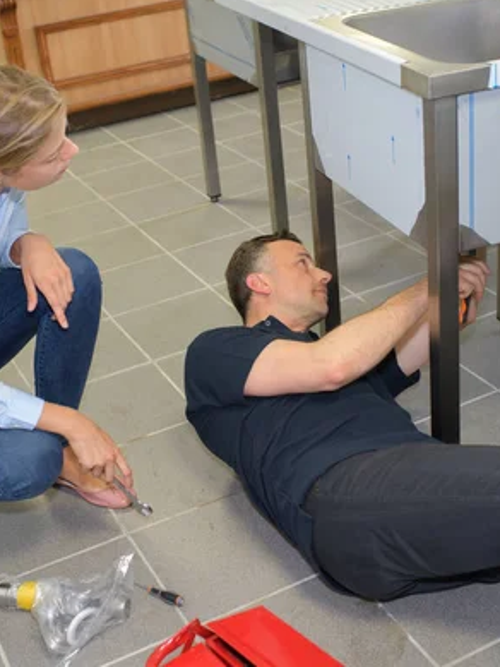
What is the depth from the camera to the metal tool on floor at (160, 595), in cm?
168.7
